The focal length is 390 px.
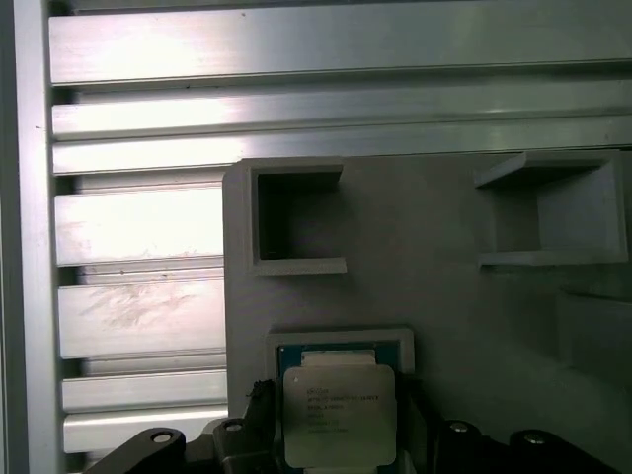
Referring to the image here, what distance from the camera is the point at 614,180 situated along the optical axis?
0.424ft

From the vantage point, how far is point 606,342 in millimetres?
143

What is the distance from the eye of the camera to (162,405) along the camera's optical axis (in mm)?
168

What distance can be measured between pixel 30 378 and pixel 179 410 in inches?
2.57

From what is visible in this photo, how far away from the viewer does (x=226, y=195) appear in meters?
0.17

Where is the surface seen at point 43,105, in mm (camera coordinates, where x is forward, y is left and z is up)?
(171, 119, 60)

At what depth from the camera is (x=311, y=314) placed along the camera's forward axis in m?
0.16

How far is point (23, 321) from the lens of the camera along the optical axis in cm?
16.7

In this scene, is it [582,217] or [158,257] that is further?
[158,257]

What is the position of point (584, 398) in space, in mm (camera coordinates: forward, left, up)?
(166, -116, -67)

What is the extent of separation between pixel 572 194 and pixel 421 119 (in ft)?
0.22

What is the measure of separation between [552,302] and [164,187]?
17.6cm

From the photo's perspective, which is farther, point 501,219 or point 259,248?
point 501,219

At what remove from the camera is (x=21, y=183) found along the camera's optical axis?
0.17 m

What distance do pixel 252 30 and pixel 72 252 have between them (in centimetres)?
12.6

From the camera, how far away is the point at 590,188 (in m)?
0.14

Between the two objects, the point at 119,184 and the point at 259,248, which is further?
the point at 119,184

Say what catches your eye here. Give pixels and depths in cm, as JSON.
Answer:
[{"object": "cpu", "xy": [338, 413], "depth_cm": 14.8}, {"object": "square grey nest", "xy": [341, 341], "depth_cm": 15.3}]
